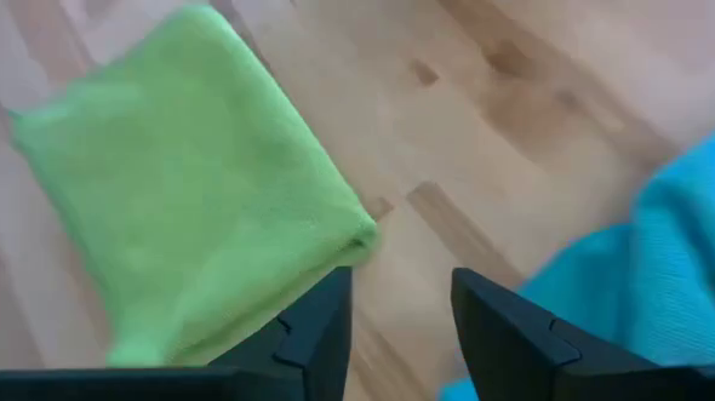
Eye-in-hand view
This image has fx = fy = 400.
Find the gripper displacement, left-right and up-down in the camera view, that aligns it with the blue towel at 656,284. Use millimetres. The gripper is lined up with the blue towel at 656,284 once it moves 99 mm right and 22 mm down.
The green towel at 213,216 is on the left or the right of the end effector? In the photo, the green towel at 213,216 is found to the left of the gripper.
How far does the hand need to go straight ahead to be even with the blue towel at 656,284 (millimetres)? Measured along the approach axis, the fingertips are short of the blue towel at 656,284 by 38 mm.
Measured only along the gripper's pointing direction, how far away from the fingertips is the green towel at 213,216 (millimetres)? Measured along the approach axis, the fingertips are short of the green towel at 213,216 by 122 mm.
